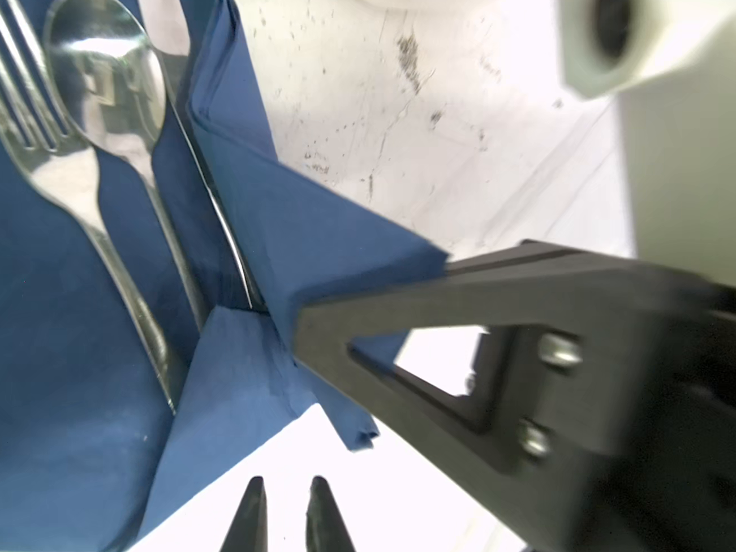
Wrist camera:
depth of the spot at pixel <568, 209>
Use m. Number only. 0.340
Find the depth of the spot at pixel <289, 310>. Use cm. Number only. 11.5
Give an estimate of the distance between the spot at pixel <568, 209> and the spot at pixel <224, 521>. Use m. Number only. 0.319
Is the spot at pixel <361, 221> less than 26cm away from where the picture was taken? Yes.
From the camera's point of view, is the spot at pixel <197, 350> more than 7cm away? Yes.
